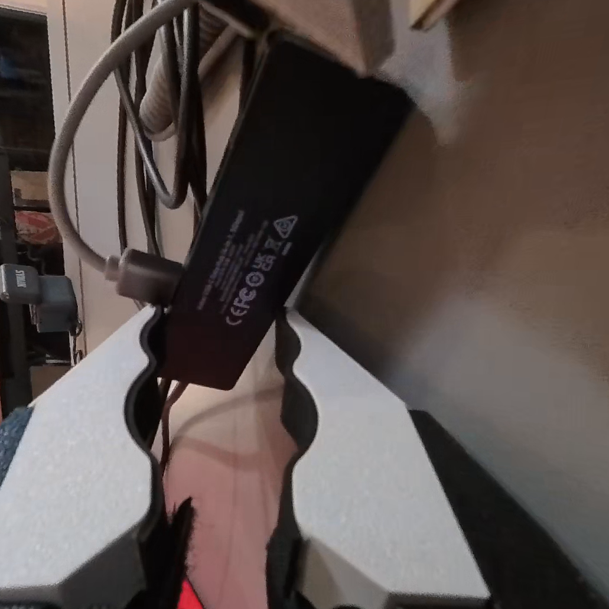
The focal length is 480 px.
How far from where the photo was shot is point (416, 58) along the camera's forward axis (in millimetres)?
113

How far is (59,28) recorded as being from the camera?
21.72 inches

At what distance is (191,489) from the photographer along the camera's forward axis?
0.24 metres

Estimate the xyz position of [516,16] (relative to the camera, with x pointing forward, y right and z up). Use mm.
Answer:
(95, 34, 48)

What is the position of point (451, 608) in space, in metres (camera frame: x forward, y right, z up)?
(0.062, 0.019, -0.039)

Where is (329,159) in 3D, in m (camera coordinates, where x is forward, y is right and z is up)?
(0.117, 0.005, 0.033)

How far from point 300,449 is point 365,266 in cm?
4.9

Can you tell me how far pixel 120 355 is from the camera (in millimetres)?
103

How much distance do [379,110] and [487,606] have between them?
0.311ft

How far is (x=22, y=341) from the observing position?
1580 millimetres

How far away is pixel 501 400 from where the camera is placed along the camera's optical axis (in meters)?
0.10

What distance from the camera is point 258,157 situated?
0.375ft

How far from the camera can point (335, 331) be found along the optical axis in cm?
13.7

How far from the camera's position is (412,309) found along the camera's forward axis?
0.373ft
